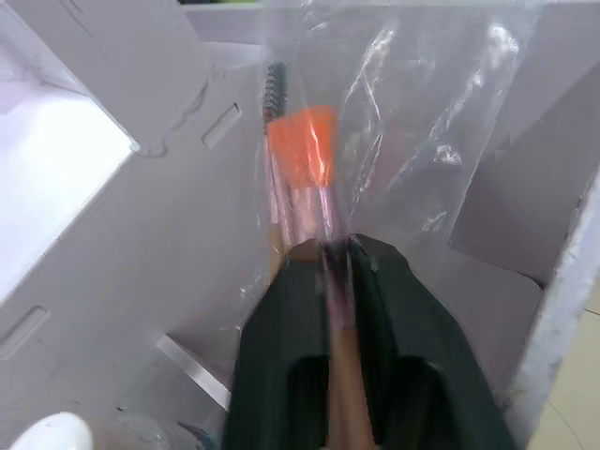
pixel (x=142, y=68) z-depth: 11.3 centimeters
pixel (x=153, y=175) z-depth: 12.6 centimeters
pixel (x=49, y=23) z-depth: 9.2 centimeters
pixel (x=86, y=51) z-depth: 10.0 centimeters
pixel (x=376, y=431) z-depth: 6.6 centimeters
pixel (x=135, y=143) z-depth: 11.9 centimeters
